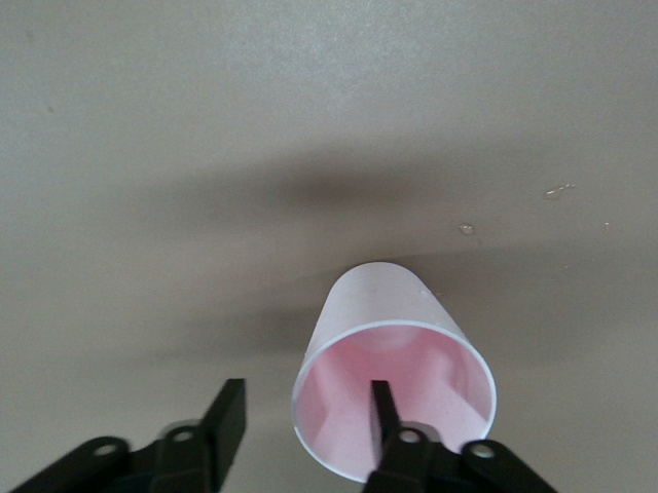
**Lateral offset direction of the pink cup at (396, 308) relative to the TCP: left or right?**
right

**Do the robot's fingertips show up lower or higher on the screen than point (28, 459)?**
higher

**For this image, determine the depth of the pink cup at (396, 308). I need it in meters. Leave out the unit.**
0.145

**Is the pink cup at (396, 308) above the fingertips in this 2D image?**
yes

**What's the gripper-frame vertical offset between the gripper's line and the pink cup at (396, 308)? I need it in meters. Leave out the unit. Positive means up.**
0.043

